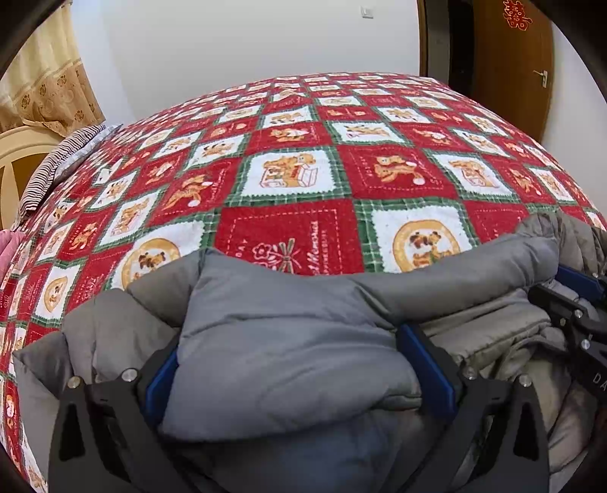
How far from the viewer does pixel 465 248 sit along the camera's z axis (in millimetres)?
121

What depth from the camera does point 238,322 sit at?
0.262 feet

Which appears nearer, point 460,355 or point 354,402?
point 354,402

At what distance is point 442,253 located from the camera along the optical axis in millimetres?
121

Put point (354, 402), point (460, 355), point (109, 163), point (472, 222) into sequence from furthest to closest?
1. point (109, 163)
2. point (472, 222)
3. point (460, 355)
4. point (354, 402)

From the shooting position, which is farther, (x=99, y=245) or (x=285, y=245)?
(x=99, y=245)

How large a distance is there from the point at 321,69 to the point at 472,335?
188.6cm

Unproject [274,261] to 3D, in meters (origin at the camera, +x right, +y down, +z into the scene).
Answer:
(-0.012, 0.002, 0.131)

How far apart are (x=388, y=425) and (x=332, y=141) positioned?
24.7 centimetres

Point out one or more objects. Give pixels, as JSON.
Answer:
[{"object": "striped pillow", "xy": [49, 167]}, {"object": "brown door", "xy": [511, 57]}]

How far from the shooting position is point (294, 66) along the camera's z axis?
1284 millimetres

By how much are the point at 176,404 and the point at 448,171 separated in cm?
25.6

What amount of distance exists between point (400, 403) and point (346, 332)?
3.7 cm

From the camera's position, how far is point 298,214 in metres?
0.153

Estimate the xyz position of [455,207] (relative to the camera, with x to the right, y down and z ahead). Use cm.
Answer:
(12.0, -3.8, 14.4)

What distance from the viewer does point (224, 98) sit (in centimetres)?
54.7

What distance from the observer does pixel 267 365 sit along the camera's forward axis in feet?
0.222

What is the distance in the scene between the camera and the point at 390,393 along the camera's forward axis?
0.067 meters
